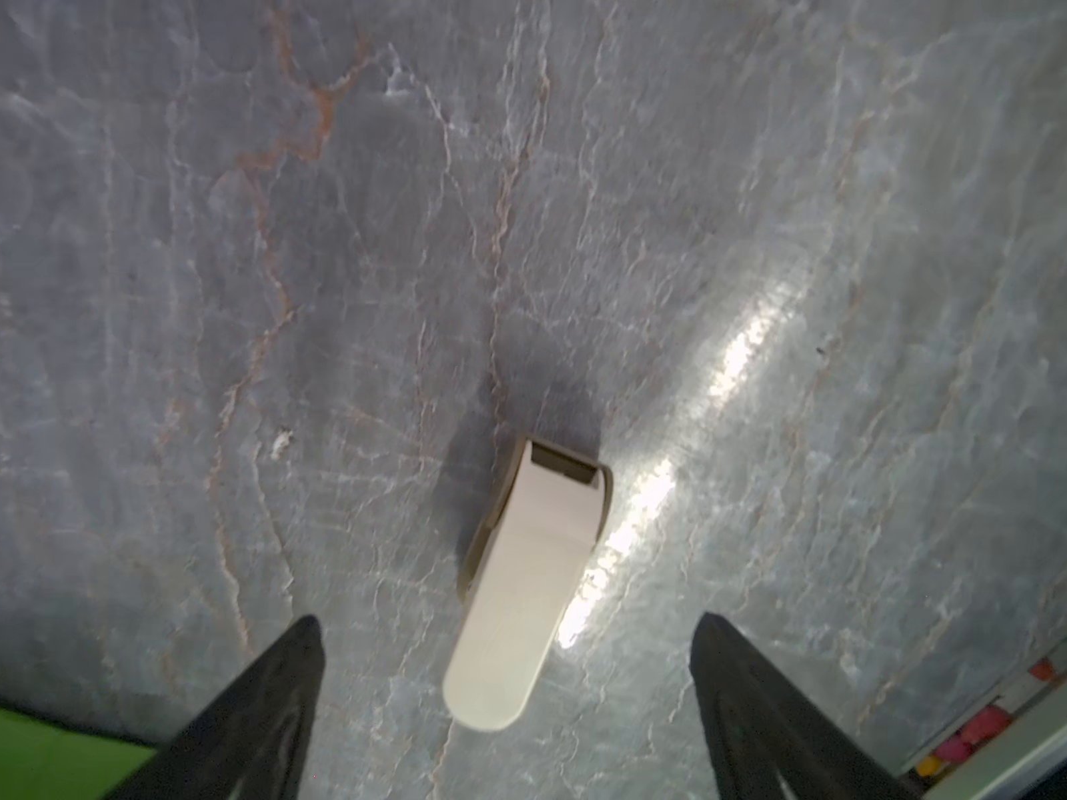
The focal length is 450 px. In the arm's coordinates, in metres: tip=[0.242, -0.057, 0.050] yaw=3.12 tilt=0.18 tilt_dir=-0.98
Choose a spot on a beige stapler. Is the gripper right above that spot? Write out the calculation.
Beige stapler: at (529, 575)
Where the gripper would land: (515, 599)
Offset right in the image: about 0.003 m
Offset up in the image: about 0.006 m
Image right, in the arm's axes = (cos(yaw), sin(yaw)) = (cos(3.12), sin(3.12)) = (-1.000, 0.022)
Image up, in the arm's axes = (-sin(yaw), cos(yaw)) = (-0.022, -1.000)
Move = offset right * image right + offset up * image up = 0.003 * (-1.000, 0.022) + 0.006 * (-0.022, -1.000) = (-0.003, -0.006) m
Goal = tip + move = (0.242, -0.057) + (-0.003, -0.006) = (0.239, -0.063) m
Length of the move = sqrt((-0.003)^2 + (-0.006)^2) = 0.007 m
Lined up (within 0.02 m)? 0.007 < 0.02, so yes
